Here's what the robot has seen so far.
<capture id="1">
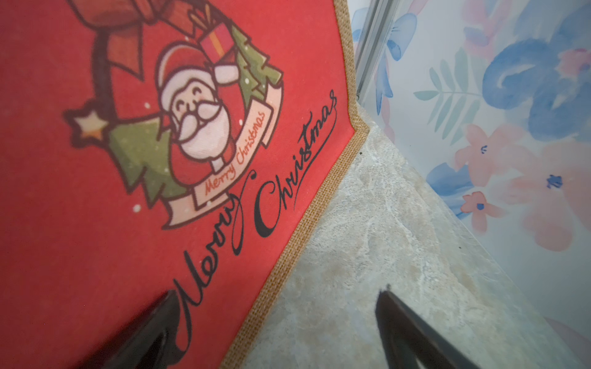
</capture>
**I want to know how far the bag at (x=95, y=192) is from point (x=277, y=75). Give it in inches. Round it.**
4

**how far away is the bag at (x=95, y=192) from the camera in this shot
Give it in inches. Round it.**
3

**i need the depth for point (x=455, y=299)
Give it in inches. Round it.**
7

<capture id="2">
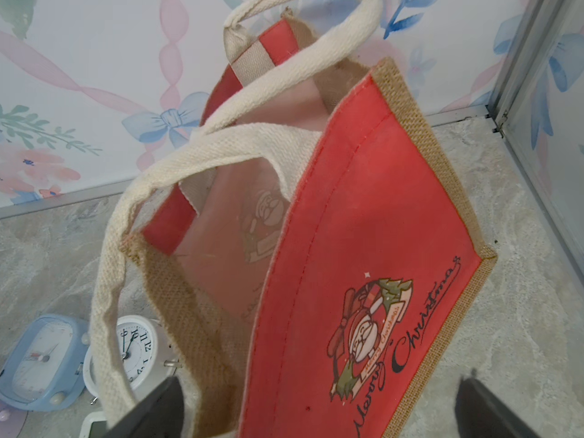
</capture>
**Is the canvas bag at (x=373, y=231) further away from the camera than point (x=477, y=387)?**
Yes

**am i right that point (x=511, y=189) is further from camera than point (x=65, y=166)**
No

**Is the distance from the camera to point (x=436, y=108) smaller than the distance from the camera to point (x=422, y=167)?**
No

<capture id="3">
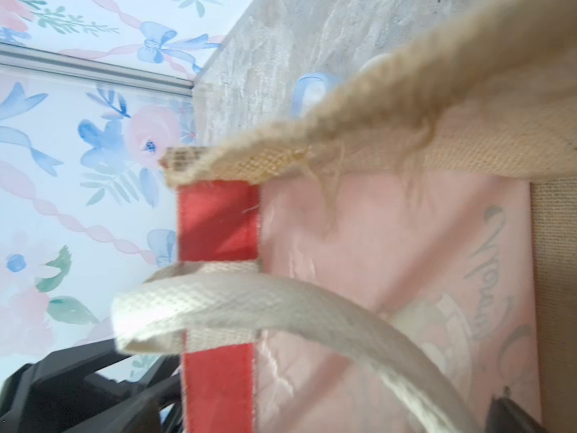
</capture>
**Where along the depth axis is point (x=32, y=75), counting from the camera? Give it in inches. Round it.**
30

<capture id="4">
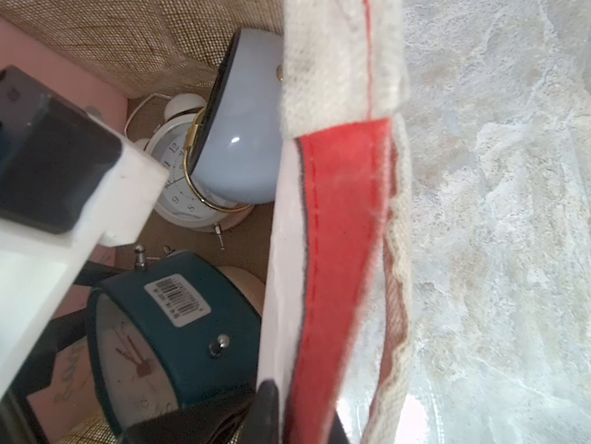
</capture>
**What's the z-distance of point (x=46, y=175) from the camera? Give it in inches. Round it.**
4

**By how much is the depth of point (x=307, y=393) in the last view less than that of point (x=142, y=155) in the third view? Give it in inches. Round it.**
31

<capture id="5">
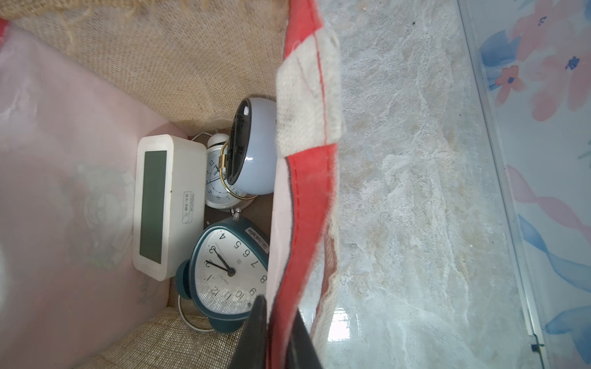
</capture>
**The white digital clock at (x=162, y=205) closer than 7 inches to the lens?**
No

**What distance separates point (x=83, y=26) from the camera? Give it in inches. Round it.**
4

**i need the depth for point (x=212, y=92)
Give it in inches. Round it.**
8

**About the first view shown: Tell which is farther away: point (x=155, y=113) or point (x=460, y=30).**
point (x=460, y=30)

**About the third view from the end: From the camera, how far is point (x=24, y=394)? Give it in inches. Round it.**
8

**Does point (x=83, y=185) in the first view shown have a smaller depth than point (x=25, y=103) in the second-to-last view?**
Yes

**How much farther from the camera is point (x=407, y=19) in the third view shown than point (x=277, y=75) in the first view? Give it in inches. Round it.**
8

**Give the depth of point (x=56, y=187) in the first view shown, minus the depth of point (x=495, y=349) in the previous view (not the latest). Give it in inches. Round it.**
-10

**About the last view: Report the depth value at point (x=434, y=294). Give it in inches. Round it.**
12

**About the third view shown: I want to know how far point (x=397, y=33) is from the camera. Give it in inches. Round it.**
13

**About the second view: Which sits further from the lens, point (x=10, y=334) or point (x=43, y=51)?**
point (x=10, y=334)

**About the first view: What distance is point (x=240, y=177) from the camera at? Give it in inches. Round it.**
5

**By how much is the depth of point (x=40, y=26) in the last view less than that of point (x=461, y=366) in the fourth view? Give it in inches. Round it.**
8

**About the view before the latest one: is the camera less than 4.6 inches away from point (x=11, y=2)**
No

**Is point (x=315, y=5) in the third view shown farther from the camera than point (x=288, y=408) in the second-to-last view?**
Yes

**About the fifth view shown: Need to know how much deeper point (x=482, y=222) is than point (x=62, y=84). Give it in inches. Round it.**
7

